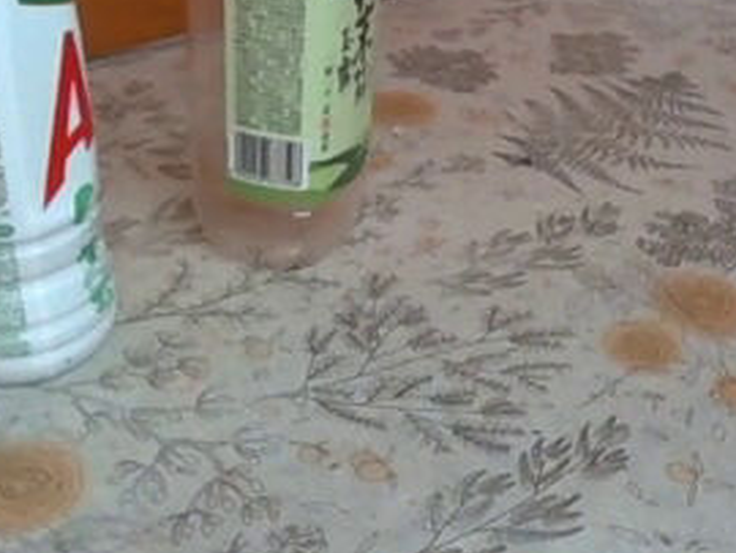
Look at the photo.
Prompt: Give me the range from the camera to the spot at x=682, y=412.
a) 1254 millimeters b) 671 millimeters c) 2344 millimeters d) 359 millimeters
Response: d)

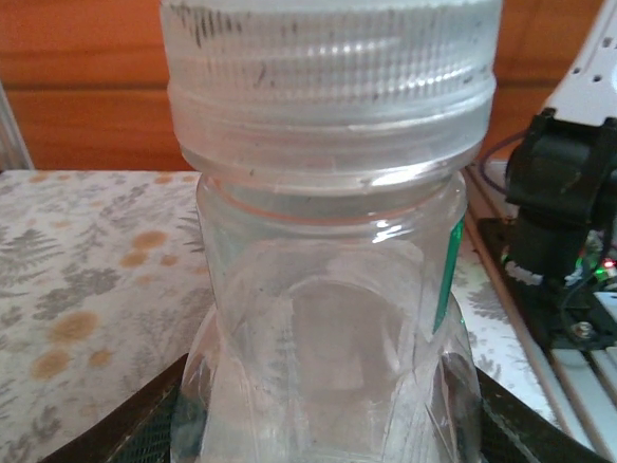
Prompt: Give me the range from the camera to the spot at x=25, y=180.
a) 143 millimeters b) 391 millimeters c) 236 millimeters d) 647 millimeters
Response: d)

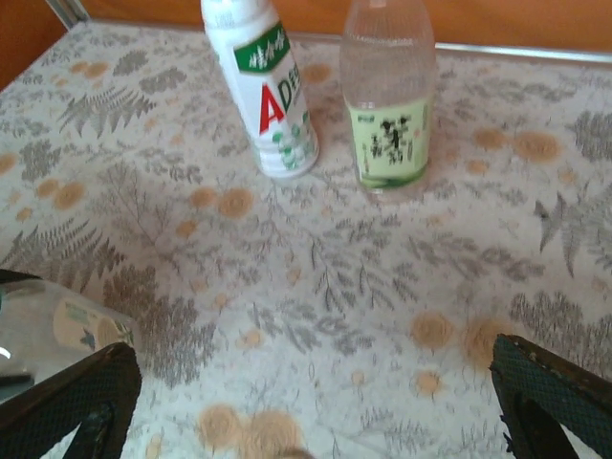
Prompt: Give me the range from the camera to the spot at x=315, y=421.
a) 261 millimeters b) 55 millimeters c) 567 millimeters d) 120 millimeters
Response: a)

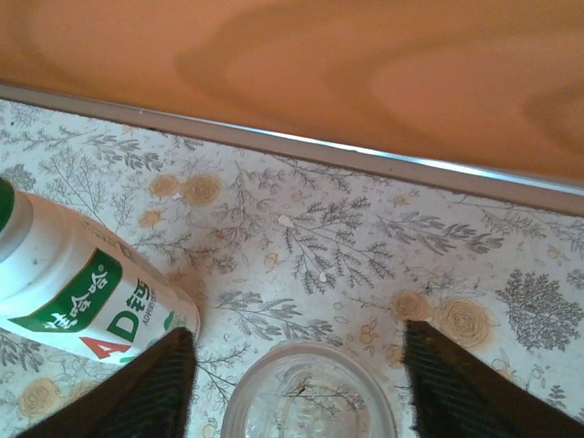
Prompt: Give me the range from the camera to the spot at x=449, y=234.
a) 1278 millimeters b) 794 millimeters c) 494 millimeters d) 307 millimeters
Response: d)

